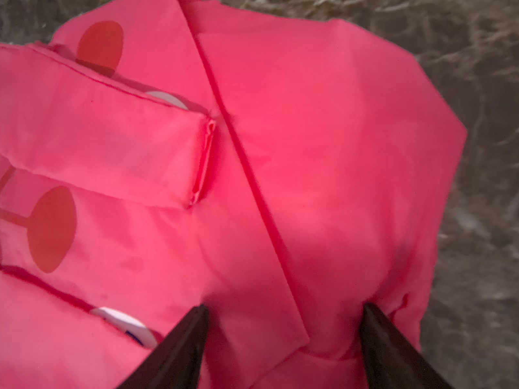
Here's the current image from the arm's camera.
**How far left/right must the TCP travel to sit in line with the pink raincoat at (307, 168)? In cm, please. Reply in plain English.**
1.2 centimetres to the right or so.

